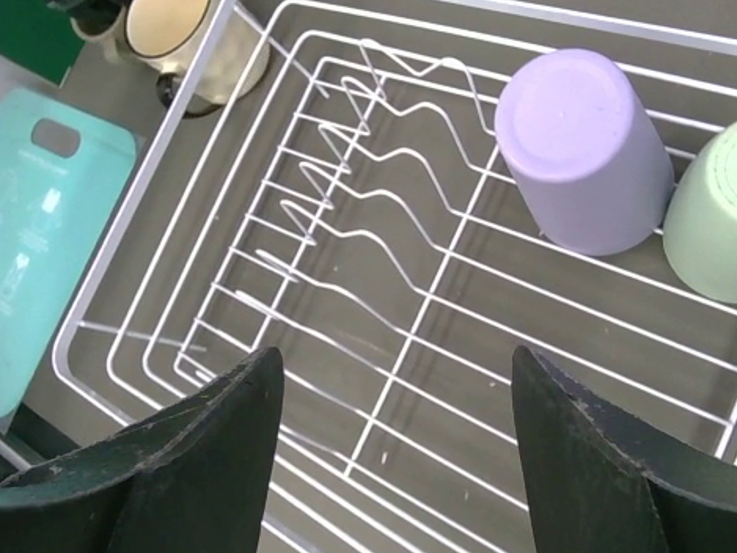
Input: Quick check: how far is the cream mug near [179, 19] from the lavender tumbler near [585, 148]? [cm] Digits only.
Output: 37.7
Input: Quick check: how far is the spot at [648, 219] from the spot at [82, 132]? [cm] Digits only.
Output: 55.2
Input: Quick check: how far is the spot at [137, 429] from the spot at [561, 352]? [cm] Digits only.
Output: 32.2
